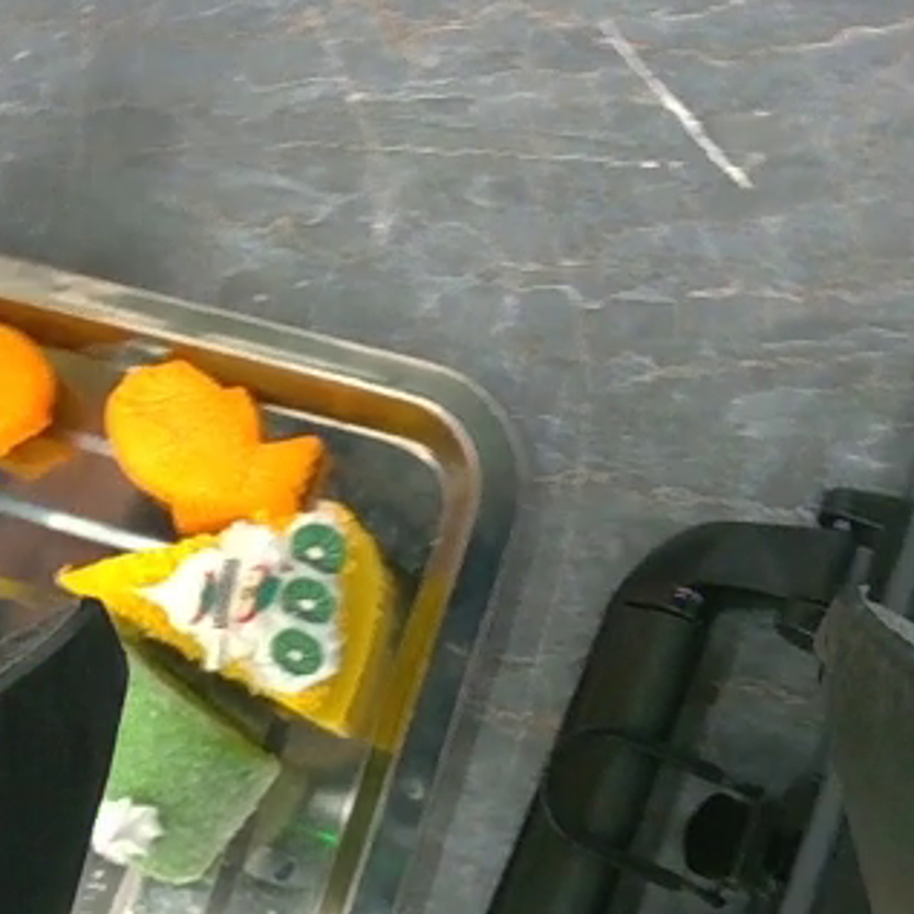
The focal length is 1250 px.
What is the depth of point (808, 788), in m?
0.247
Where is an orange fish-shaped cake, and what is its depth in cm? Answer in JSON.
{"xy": [229, 477], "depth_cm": 31.5}
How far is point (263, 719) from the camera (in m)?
0.307
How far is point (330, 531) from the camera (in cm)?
28.3
